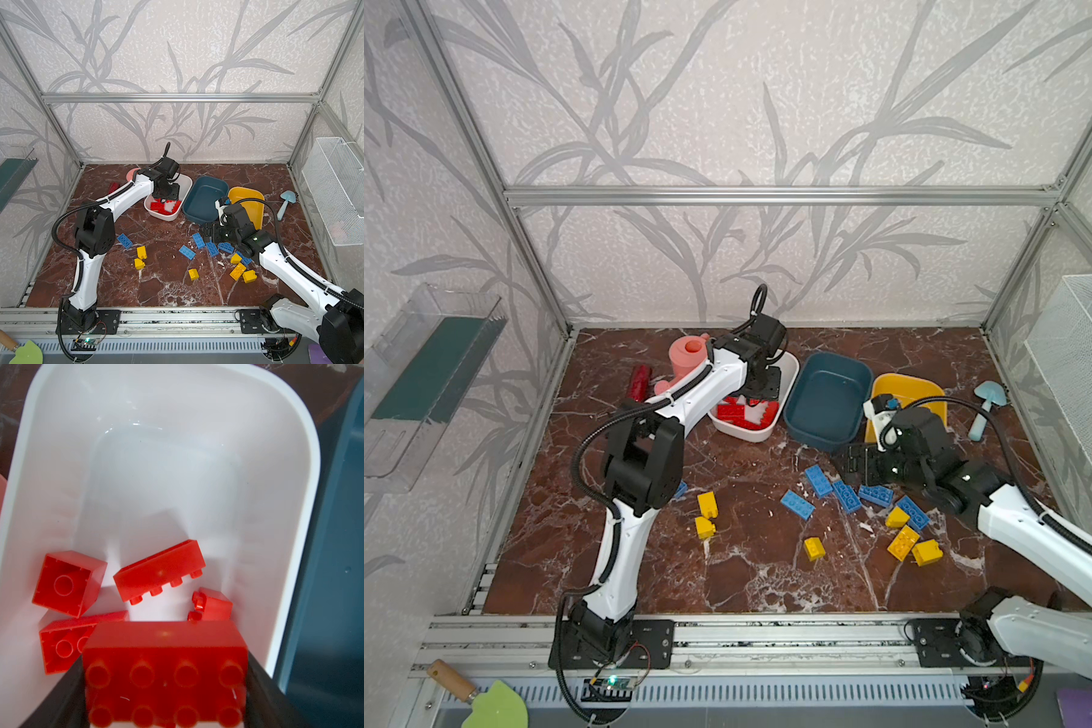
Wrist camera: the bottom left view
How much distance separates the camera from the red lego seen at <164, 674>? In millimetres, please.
74 millimetres

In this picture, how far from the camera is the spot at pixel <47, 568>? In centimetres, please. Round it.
13 centimetres

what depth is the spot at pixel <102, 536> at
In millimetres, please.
167 millimetres

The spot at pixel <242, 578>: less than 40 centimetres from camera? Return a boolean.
true

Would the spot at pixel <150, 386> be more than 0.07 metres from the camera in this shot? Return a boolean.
true

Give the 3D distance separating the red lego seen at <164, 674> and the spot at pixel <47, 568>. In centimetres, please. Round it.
10 centimetres

